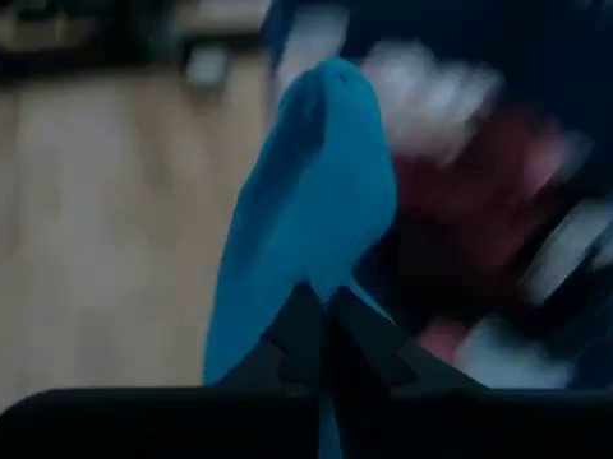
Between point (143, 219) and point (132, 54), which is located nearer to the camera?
point (143, 219)

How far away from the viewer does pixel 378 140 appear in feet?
0.388

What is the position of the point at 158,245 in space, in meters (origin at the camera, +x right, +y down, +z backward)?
(-0.157, 0.017, -0.431)

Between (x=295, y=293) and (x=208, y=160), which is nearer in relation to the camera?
(x=295, y=293)

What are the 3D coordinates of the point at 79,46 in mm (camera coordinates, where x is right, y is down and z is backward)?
(-323, -261, -570)

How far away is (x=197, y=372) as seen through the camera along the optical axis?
1.196ft

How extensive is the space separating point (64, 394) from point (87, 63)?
0.664m

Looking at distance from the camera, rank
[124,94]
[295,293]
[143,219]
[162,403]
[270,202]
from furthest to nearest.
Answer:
[124,94] > [143,219] > [270,202] > [295,293] > [162,403]

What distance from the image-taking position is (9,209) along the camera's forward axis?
42.7 cm

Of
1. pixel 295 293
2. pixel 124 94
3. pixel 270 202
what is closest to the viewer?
pixel 295 293

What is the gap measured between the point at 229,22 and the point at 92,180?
0.342 metres

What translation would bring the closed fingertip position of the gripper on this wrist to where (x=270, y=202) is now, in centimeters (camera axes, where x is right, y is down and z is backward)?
(-1.5, -2.7, -1.2)

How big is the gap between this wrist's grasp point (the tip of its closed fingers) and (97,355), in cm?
32.9

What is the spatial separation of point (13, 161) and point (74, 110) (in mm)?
104

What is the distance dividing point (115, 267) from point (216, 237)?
0.107 metres

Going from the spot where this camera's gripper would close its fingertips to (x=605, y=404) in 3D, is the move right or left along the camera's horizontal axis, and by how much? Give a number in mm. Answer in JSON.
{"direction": "right", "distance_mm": 21}

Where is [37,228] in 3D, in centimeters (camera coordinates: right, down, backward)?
(-28.4, -0.1, -41.9)

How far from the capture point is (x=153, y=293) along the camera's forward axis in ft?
1.312

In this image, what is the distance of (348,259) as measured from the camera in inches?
4.41

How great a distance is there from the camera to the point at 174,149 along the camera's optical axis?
50.7 centimetres

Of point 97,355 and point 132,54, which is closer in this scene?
point 97,355

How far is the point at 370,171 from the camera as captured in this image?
11.6 cm

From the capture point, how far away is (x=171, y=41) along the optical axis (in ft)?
1.999

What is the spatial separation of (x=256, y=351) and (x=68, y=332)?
0.373 metres

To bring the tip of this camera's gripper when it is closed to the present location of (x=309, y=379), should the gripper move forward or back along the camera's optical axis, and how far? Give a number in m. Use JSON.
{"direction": "back", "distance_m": 0.049}

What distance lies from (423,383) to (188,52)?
64.5cm

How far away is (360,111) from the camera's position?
0.118 meters
